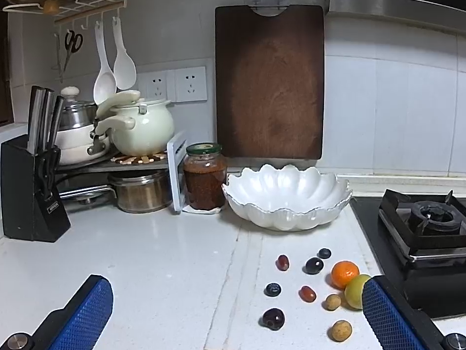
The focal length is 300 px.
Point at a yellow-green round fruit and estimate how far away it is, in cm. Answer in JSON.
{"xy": [354, 288], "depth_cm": 37.1}
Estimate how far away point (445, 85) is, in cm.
65.2
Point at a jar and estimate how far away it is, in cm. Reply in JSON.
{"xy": [203, 166], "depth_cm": 66.9}
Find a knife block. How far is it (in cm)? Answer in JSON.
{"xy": [33, 213], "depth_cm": 53.9}
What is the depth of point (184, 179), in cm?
70.6
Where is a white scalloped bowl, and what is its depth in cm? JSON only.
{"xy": [288, 199], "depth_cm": 74.2}
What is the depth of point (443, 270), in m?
0.421
